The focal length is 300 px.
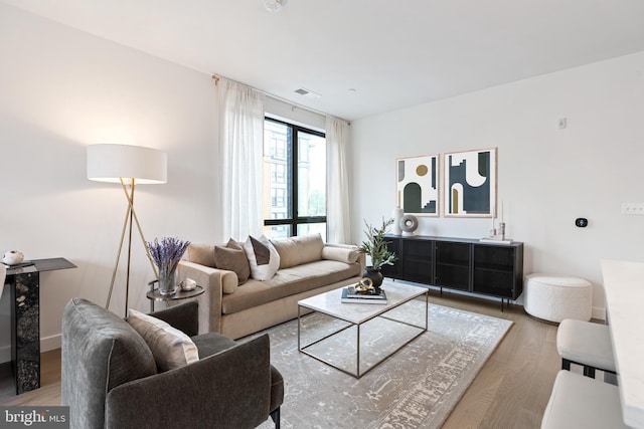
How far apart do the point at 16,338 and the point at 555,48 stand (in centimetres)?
497

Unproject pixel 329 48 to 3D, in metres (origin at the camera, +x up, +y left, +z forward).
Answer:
(1.59, -0.07, 2.90)

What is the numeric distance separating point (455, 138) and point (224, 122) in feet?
10.1

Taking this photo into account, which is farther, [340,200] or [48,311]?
[340,200]

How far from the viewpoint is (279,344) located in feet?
8.80

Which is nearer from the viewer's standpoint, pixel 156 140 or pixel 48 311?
pixel 48 311

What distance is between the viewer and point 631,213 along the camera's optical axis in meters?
3.10

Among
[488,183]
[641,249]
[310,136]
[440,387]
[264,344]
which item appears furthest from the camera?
[310,136]

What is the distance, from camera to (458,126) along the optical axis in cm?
419

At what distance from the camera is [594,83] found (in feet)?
10.7

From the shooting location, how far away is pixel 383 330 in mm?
2959

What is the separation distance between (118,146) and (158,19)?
42.9 inches

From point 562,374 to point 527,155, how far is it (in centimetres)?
321

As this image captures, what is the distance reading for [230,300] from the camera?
2.62 meters

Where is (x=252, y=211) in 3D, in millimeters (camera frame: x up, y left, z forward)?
(39, 898, 3900)

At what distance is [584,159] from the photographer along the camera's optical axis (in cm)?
333

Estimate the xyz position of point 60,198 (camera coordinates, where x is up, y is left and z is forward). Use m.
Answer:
(0.14, 2.22, 2.58)

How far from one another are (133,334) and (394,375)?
1.78 meters

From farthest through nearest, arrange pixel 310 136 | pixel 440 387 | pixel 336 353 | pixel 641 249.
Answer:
pixel 310 136, pixel 641 249, pixel 336 353, pixel 440 387

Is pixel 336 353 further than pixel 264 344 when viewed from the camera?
Yes

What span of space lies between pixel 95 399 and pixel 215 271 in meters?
1.63

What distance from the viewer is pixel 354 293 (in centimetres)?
263

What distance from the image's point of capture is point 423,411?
1.81 metres
